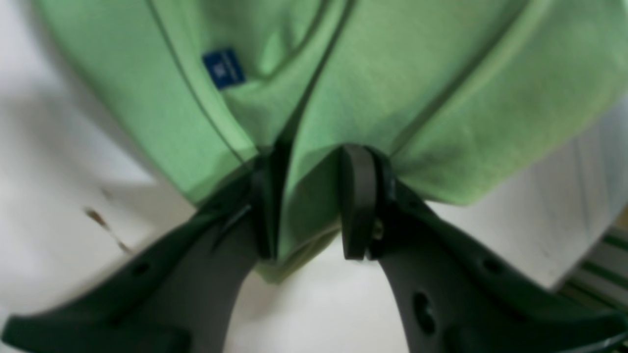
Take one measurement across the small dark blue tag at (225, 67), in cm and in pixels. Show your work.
True size ≈ 1.3 cm
Opposite edges: (210, 75), (238, 62)
Size in pixels = √((238 - 210)² + (75 - 62)²) = 31 px
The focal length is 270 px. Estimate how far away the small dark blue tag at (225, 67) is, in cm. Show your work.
Distance from the camera = focal length · true size / size in pixels = 270 · 1.3 / 31 = 11.3 cm
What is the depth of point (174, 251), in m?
0.06
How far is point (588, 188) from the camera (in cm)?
16.1
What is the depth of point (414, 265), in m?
0.07
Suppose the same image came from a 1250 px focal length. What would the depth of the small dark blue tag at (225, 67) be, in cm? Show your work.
Distance from the camera = focal length · true size / size in pixels = 1250 · 1.3 / 31 = 52.4 cm
